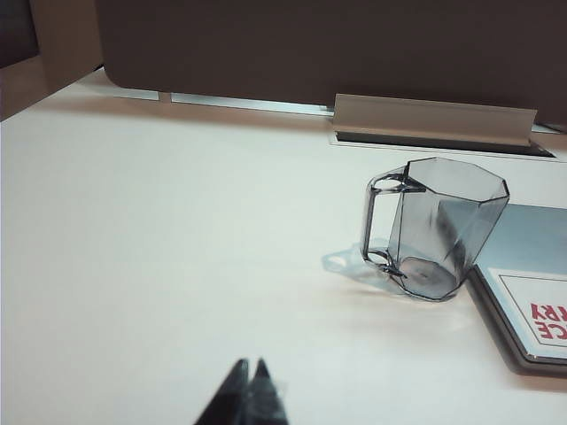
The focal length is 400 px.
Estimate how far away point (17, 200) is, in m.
0.423
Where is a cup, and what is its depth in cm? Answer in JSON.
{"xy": [452, 203], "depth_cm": 28.9}
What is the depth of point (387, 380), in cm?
27.2
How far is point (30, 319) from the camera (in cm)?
29.1
